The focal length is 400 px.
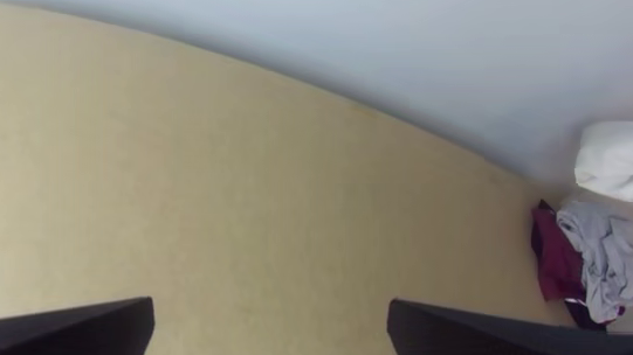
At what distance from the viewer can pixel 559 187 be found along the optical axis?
1.070 m

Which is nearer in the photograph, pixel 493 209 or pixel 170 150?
pixel 170 150

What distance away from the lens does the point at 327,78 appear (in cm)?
68.0

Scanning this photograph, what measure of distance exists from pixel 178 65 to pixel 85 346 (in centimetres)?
42.6

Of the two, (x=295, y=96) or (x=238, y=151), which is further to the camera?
(x=295, y=96)

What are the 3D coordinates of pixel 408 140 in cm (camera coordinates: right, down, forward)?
(14.1, -5.7, 60.4)

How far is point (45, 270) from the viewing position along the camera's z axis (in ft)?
0.836

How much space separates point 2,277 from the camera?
23.2cm

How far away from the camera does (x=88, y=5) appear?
0.495 metres

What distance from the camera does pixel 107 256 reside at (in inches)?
11.40

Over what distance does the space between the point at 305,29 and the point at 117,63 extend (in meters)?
0.299

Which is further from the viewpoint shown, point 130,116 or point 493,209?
point 493,209

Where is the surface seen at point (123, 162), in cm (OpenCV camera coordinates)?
(-17.7, -1.6, 34.2)

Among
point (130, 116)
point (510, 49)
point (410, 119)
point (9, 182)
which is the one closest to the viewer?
point (9, 182)

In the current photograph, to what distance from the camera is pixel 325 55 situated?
63.9cm

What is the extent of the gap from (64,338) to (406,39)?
2.111 feet

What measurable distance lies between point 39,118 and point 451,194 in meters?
0.548

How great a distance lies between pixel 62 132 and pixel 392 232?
380 mm

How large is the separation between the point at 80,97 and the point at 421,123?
0.628m

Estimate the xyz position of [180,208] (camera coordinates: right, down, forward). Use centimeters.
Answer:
(-12.2, 2.7, 34.9)

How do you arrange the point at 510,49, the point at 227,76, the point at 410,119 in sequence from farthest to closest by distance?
the point at 410,119
the point at 510,49
the point at 227,76

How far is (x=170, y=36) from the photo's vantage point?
22.49 inches

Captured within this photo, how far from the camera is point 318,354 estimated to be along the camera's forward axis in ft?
1.130
